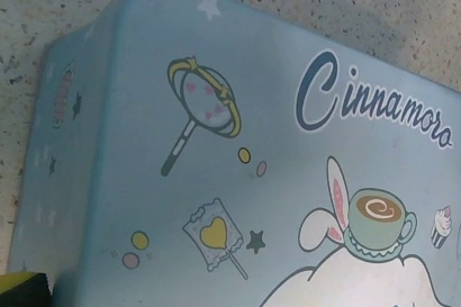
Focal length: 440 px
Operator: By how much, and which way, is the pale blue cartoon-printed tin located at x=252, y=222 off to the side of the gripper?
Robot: 0.3 centimetres left
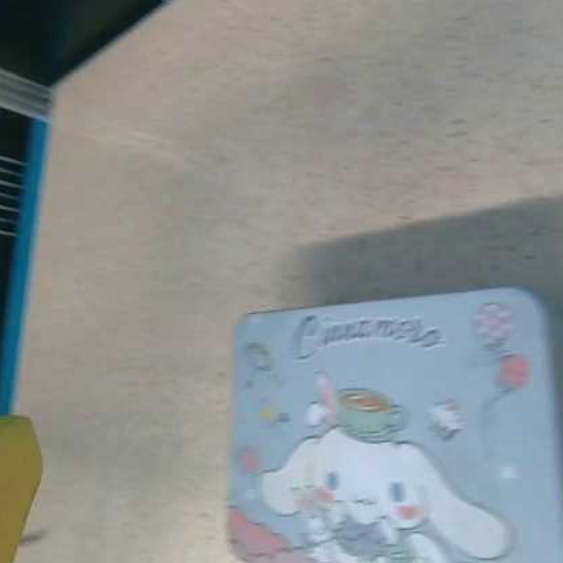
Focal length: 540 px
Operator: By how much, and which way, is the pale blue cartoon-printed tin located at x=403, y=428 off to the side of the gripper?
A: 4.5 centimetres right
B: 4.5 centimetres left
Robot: A
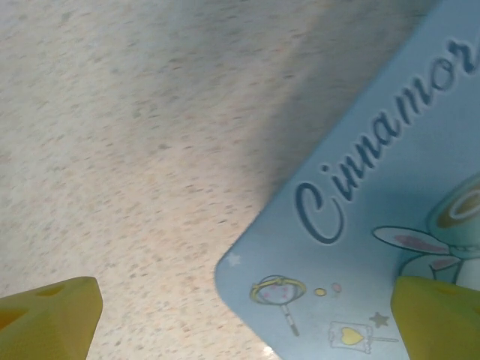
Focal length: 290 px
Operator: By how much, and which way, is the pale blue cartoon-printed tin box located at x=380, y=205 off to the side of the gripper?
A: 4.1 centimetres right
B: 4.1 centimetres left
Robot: A
